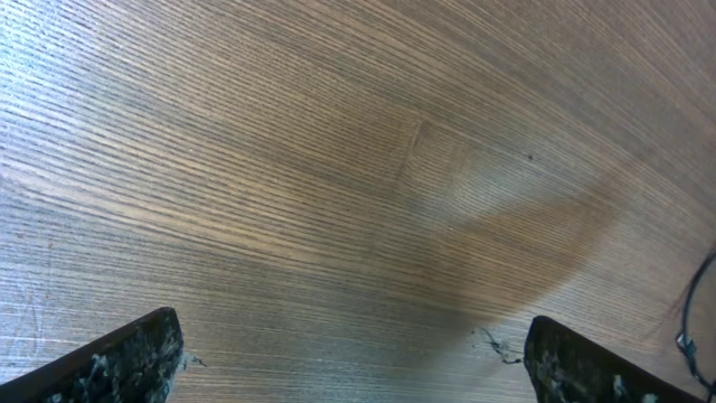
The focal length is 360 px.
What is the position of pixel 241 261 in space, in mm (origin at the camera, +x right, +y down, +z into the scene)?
(-58, 29, 180)

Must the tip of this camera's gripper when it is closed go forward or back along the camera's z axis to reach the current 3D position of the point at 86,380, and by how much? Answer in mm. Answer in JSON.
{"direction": "back", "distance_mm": 32}

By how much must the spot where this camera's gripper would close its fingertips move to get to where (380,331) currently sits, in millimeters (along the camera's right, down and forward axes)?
(15, 45, 127)

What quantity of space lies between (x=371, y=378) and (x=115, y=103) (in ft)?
0.66

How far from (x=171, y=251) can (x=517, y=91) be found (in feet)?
0.71

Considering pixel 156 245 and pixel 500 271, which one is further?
pixel 500 271

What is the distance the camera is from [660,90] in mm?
285

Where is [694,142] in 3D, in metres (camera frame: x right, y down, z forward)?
(0.296, -0.053, 0.317)

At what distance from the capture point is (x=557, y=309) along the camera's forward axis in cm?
28.6

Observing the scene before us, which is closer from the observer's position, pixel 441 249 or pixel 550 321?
pixel 550 321

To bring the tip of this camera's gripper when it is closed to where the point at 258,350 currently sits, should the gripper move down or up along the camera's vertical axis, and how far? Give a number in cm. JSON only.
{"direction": "down", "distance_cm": 4.5}

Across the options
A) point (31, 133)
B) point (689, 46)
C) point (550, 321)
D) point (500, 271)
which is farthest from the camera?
point (689, 46)

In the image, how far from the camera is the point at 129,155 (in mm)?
153

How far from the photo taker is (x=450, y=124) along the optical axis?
0.21 m

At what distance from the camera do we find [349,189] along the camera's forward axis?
196mm

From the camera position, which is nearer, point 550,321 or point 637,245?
point 550,321

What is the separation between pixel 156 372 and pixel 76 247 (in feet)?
0.33

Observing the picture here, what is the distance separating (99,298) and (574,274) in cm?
31.3

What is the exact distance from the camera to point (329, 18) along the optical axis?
17.5 centimetres

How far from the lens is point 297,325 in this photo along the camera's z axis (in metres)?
0.20

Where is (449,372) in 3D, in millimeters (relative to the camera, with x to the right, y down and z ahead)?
(63, 118, 252)

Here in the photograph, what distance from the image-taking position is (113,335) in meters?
0.07

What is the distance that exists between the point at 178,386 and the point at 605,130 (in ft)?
1.06

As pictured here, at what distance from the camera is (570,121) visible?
0.827ft

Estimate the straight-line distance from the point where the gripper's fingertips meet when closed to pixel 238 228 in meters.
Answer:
0.10

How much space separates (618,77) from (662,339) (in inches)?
10.83

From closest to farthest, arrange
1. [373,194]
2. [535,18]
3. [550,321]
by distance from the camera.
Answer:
[550,321] → [373,194] → [535,18]
